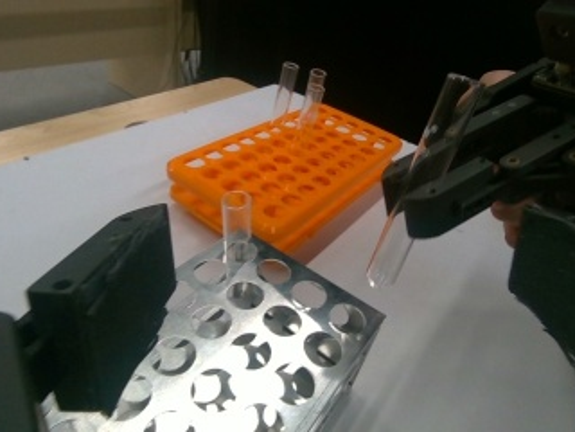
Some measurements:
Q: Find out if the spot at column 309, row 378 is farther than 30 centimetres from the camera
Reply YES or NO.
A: NO
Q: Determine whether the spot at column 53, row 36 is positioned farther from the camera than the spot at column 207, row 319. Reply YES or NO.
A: YES
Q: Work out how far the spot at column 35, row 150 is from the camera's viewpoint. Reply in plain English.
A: It's roughly 43.5 centimetres from the lens.
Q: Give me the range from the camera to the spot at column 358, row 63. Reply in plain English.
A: That's 118.3 centimetres.
